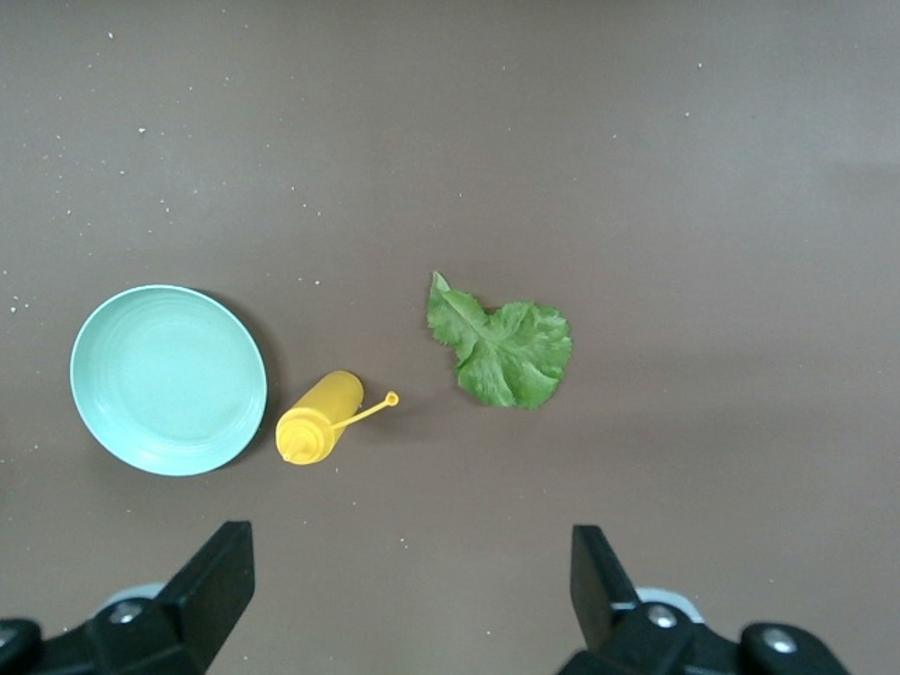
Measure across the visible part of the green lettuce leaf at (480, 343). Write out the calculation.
Real size ≈ 14.5 cm
Edges: (430, 328), (565, 369)
Apparent size = sqrt((565 - 430)^2 + (369 - 328)^2) = 141 px
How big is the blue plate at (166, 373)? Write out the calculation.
Real size ≈ 19.4 cm
Edges: (71, 380), (265, 380)
Apparent size = 265 - 71 = 194 px
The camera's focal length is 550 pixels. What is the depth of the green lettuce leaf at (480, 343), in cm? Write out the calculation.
Depth = focal length * real size / apparent size = 550 * 14.5 / 141 = 56.6 cm
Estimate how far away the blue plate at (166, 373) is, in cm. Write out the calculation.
Depth = focal length * real size / apparent size = 550 * 19.4 / 194 = 55.0 cm
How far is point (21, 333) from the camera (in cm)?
56.3
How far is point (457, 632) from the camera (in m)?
0.619
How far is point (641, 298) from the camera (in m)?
0.556
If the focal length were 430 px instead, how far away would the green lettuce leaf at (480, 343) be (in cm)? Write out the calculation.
Depth = focal length * real size / apparent size = 430 * 14.5 / 141 = 44.2 cm
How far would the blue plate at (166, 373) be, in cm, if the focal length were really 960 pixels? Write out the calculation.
Depth = focal length * real size / apparent size = 960 * 19.4 / 194 = 96.0 cm
